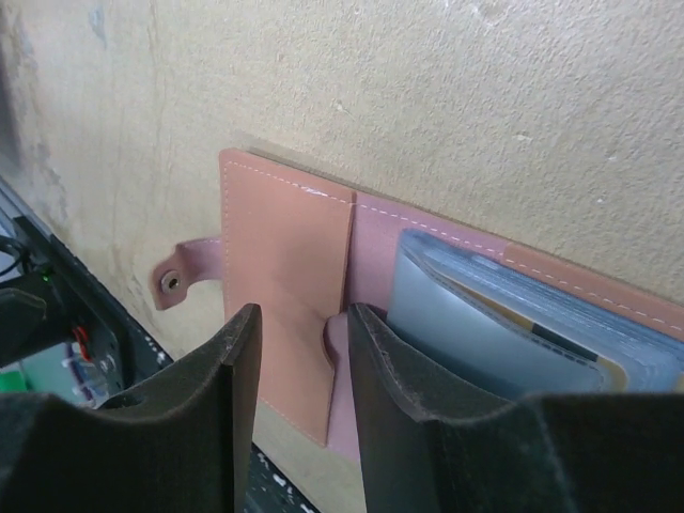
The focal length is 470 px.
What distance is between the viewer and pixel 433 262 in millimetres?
122

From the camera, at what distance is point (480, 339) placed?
114 millimetres

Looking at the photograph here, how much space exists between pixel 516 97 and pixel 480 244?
3.4cm

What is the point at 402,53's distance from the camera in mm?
113

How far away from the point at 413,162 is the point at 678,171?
0.181 ft

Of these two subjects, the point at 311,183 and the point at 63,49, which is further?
the point at 63,49

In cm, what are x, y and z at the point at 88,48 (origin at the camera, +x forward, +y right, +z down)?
(22.0, -12.5, -10.2)

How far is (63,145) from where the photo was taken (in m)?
0.286

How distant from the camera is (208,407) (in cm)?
7.1

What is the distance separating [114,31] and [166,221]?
0.087 m

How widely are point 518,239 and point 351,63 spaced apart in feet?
0.205

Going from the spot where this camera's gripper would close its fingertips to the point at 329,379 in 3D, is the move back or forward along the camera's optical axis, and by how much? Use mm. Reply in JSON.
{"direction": "forward", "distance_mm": 20}

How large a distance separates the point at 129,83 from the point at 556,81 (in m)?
0.181

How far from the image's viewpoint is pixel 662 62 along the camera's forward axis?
83 mm

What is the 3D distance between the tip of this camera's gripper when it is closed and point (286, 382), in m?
0.051

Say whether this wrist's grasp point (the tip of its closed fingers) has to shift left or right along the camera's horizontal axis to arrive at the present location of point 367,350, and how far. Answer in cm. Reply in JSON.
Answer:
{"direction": "right", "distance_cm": 1.8}

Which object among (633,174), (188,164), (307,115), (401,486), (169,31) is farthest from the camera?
(188,164)

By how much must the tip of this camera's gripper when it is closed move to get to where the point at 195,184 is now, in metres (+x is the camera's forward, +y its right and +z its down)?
(0.046, -0.051, -0.049)

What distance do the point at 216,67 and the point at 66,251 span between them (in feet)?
0.871

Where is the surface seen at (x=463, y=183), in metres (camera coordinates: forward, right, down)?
(0.114, 0.029, -0.018)

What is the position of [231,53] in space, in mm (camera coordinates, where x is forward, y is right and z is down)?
(153, -37, -67)

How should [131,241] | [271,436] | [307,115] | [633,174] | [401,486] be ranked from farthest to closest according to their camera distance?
[131,241], [271,436], [307,115], [633,174], [401,486]

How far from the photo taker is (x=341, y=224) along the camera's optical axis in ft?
0.466

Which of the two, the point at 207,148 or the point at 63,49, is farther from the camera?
the point at 63,49

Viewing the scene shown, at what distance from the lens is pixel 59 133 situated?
28.2 cm

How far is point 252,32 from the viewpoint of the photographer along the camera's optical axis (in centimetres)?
14.3
